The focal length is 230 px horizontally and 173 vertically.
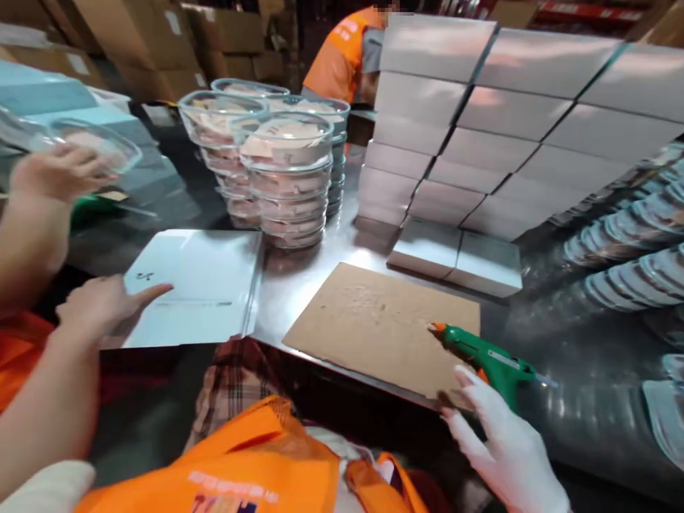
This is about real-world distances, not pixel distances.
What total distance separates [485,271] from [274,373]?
552 millimetres

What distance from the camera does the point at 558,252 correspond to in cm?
67.7

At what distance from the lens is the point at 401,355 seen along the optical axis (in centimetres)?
38.5

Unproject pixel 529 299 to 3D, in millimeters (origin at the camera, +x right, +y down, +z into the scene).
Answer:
(658, 200, 767)

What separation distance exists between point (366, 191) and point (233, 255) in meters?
0.37

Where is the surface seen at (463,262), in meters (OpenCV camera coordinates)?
(0.261, 0.017, 0.477)

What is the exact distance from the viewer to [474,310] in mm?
464

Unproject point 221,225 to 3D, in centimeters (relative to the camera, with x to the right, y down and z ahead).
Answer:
(-33.1, -11.4, 63.6)

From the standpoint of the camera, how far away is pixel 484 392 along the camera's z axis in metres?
0.25

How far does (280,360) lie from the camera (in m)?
0.56

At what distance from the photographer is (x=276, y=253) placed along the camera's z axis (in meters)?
0.60

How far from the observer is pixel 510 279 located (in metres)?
0.45

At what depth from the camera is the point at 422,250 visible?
19.51 inches

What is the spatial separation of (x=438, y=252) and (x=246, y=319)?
42.3cm

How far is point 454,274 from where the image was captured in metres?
0.48
